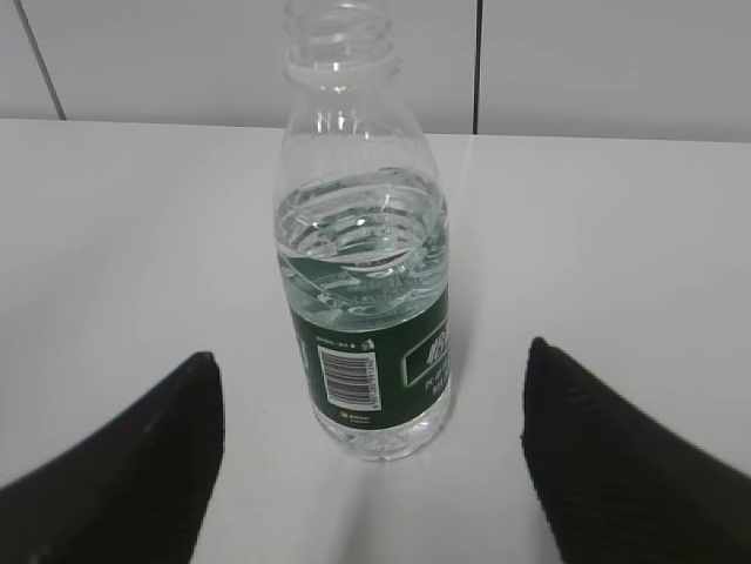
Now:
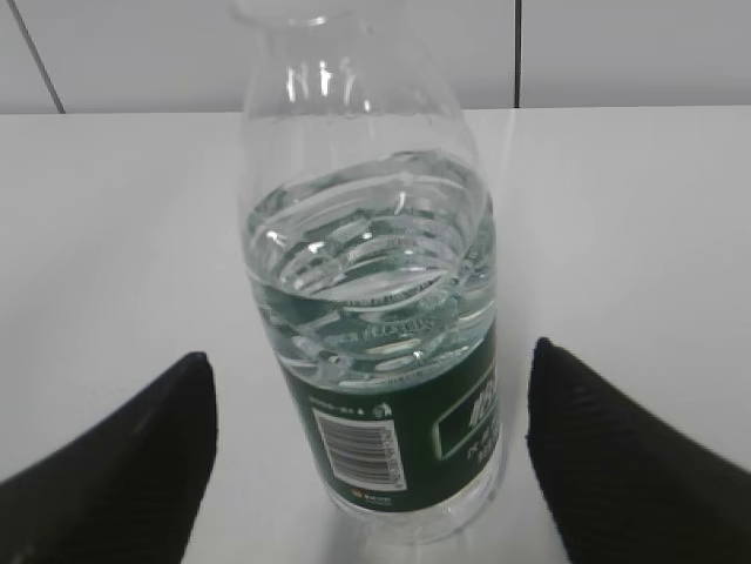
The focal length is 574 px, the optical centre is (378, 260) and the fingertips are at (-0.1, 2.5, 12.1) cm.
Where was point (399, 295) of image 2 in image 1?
[380, 261]
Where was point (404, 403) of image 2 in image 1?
[382, 340]
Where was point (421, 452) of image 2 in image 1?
[392, 380]
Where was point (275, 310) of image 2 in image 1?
[294, 268]
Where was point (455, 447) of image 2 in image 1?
[417, 378]
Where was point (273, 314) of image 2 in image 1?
[292, 271]
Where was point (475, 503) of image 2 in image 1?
[429, 430]
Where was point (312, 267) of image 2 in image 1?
[315, 247]
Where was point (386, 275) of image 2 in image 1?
[368, 253]
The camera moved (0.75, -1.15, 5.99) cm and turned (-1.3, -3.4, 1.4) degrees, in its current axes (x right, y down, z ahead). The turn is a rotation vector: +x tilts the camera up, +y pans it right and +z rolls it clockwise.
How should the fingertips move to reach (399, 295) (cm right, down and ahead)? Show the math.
In image 1: (380, 261)
Lens distortion: small
Without the rotation = (380, 261) rotated by (1.3, 3.4, -1.4) degrees = (414, 247)
Disparity in y = 247 - 295 = -48 px
Pixels from centre = 247 - 260 = -13 px
Depth = (focal length * move down - pixels from centre * move ahead) / disparity = (574 * (-1.15) - (-13) * 5.99) / (-48) = (-660.1 - (-77.87)) / (-48) = -582.23 / (-48) = 12.1 cm
Right of the camera = (x - centre x) * depth / focal length = (399 - 378) * 12.1 / 574 = 0.4 cm
Down from the camera = (y - centre y) * depth / focal length = (295 - 260) * 12.1 / 574 = 0.7 cm
From the fingertips = (right, down, depth) - fingertips = (0.4, 0.7, 12.1) - (-0.1, 2.5, 12.1) = (0.5, -1.8, 0.0) cm
Between the fingers? maybe
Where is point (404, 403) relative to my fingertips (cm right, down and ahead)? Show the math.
In image 1: (382, 340)
Lens distortion: small
Without the rotation = (382, 340) rotated by (1.3, 3.4, -1.4) degrees = (418, 326)
Disparity in y = 326 - 403 = -77 px
Pixels from centre = 326 - 260 = 66 px
Depth = (focal length * move down - pixels from centre * move ahead) / disparity = (574 * (-1.15) - 66 * 5.99) / (-77) = (-660.1 - 395.34) / (-77) = -1055.44 / (-77) = 13.7 cm
Right of the camera = (x - centre x) * depth / focal length = (404 - 378) * 13.7 / 574 = 0.6 cm
Down from the camera = (y - centre y) * depth / focal length = (403 - 260) * 13.7 / 574 = 3.4 cm
From the fingertips = (right, down, depth) - fingertips = (0.6, 3.4, 13.7) - (-0.1, 2.5, 12.1) = (0.7, 0.9, 1.6) cm
Between the fingers? maybe
